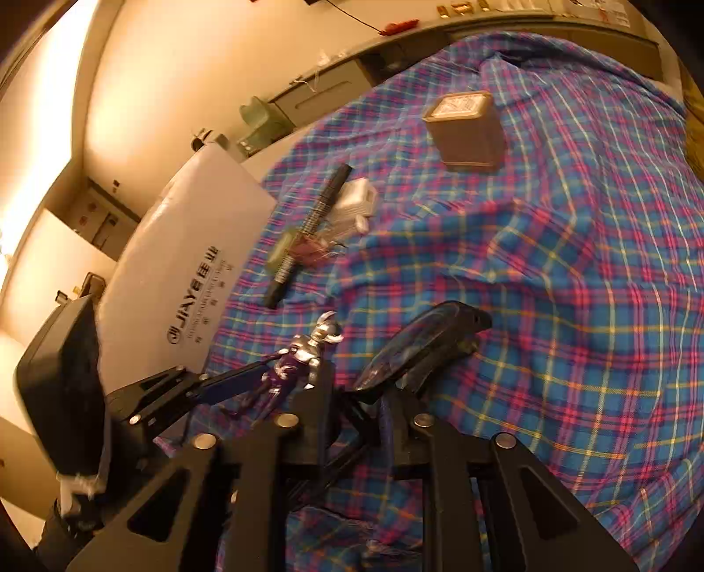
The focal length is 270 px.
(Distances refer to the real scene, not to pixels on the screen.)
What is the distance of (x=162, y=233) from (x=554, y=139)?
0.327 metres

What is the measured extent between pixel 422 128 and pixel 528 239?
18.4cm

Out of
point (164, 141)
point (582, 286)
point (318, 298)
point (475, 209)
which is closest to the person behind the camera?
point (582, 286)

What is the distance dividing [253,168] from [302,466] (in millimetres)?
572

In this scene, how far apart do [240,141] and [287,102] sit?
58.8 cm

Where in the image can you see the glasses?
(422, 348)

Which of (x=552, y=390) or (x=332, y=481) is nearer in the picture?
(x=552, y=390)

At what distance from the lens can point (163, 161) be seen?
7.873ft

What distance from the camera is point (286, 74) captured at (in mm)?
1354

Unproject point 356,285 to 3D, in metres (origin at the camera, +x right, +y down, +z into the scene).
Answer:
(0.003, -0.008, 0.168)

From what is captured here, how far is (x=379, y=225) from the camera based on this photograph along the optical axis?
20.1cm

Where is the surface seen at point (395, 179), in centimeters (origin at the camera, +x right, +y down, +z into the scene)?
(3.8, -10.5, 22.0)

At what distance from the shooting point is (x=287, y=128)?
1789mm

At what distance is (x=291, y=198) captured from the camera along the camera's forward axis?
30.8 cm

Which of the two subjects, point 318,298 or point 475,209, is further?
point 318,298

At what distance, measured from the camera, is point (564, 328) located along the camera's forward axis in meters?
0.091

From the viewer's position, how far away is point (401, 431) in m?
0.075

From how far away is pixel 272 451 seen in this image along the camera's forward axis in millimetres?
63
